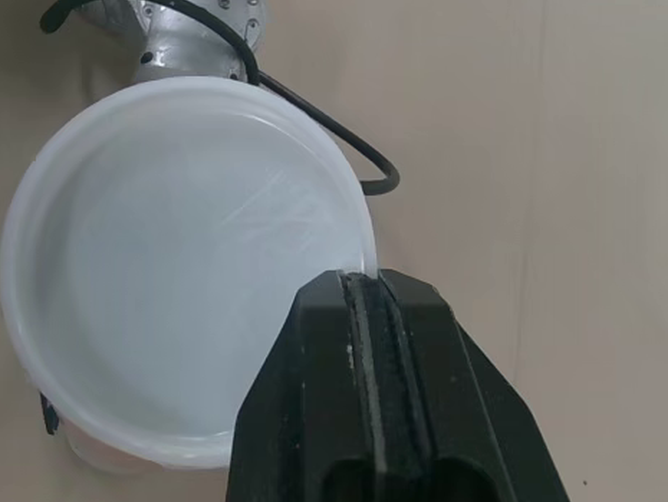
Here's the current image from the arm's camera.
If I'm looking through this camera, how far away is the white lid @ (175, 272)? 10.4 centimetres.
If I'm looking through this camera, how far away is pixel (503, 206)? 34.7 centimetres.
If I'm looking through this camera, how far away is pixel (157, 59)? 23.1 centimetres.
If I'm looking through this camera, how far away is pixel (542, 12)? 42.1 centimetres.
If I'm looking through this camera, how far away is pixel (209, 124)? 10.2 centimetres.
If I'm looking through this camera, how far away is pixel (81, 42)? 28.1 centimetres.
